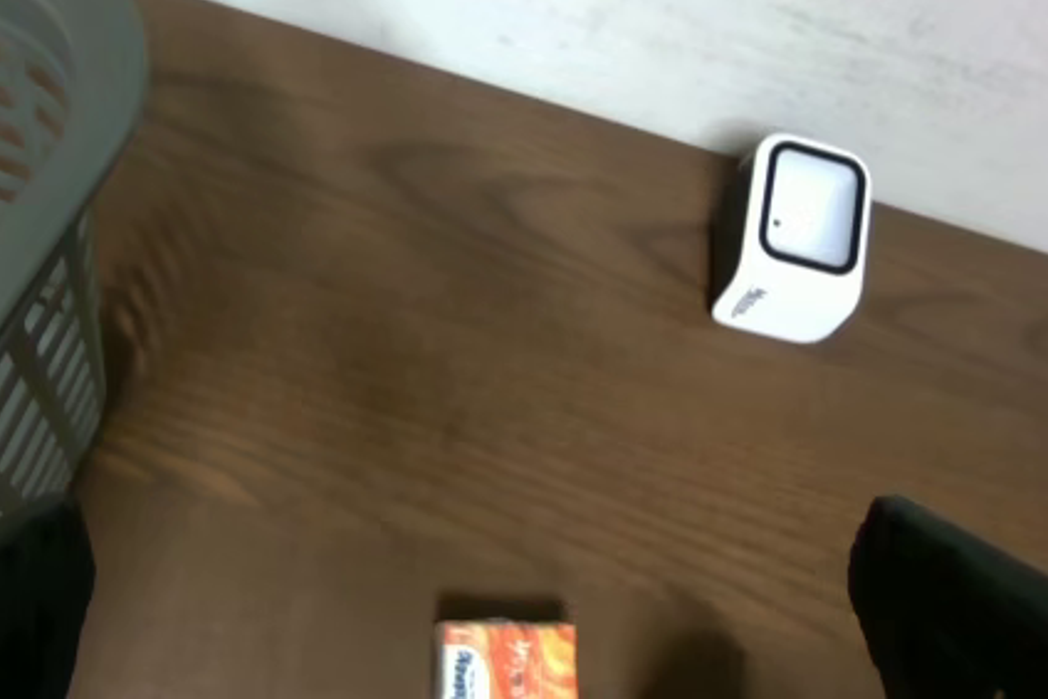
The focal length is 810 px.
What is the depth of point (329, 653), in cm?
41.7
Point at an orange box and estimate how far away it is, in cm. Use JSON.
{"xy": [505, 660], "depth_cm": 40.4}
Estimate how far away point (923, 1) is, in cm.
50.6
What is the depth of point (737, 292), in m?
0.540
